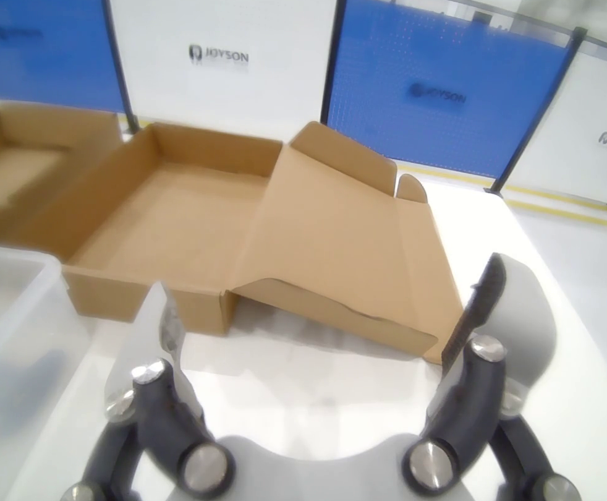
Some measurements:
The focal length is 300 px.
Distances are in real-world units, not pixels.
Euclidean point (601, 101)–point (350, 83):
183.6 centimetres
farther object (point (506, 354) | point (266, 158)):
point (266, 158)
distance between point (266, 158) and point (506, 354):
47.8 centimetres
